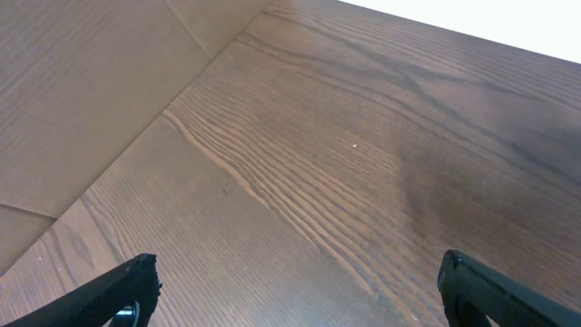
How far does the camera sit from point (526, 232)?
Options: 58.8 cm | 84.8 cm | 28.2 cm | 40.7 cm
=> 28.2 cm
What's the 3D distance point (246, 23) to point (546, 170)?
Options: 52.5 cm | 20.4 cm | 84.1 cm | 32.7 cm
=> 52.5 cm
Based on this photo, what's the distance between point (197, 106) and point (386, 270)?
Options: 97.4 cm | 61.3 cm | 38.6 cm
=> 38.6 cm
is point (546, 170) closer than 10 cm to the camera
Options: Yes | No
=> No
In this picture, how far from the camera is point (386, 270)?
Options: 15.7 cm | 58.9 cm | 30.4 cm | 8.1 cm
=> 30.4 cm
